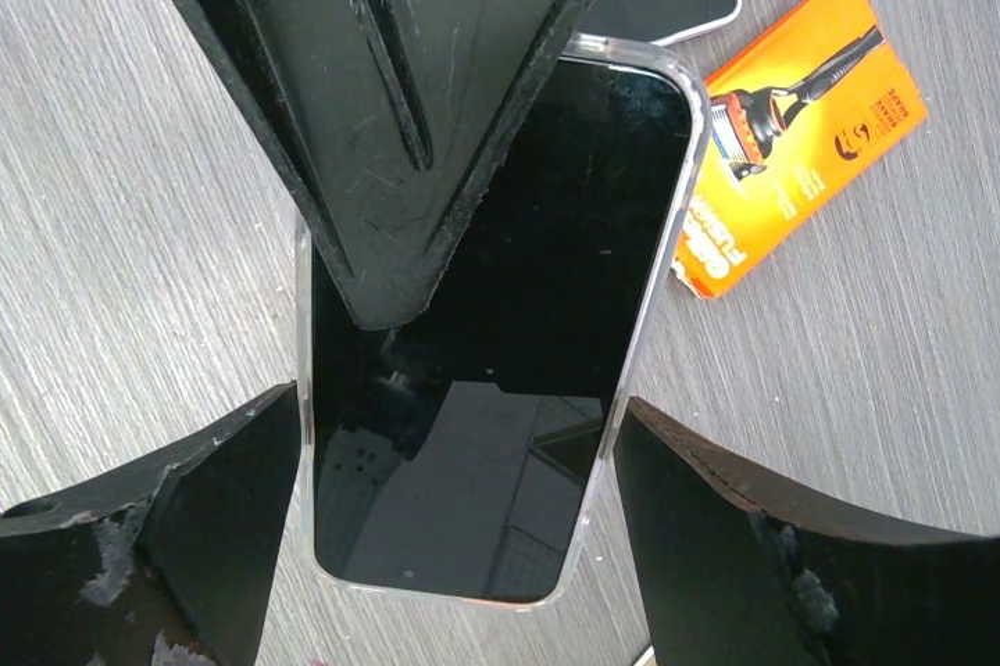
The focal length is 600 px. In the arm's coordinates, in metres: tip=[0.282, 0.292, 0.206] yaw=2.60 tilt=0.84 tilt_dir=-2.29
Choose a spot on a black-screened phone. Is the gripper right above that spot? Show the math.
Black-screened phone: at (475, 348)
Where the gripper would land: (457, 402)
Offset right in the picture ~ 0.002 m
Offset up in the picture ~ 0.015 m
Picture right, in the arm's axes = (cos(yaw), sin(yaw)) = (cos(2.60), sin(2.60)) = (-0.857, 0.516)
Picture up, in the arm's axes = (-sin(yaw), cos(yaw)) = (-0.516, -0.857)
Move = offset right * picture right + offset up * picture up = 0.002 * (-0.857, 0.516) + 0.015 * (-0.516, -0.857) = (-0.009, -0.012) m
New position = tip + move = (0.282, 0.292) + (-0.009, -0.012) = (0.273, 0.280) m
Distance to move = sqrt((-0.009)**2 + (-0.012)**2) = 0.015 m
Lined up (within 0.02 m)? 0.015 < 0.02, so yes
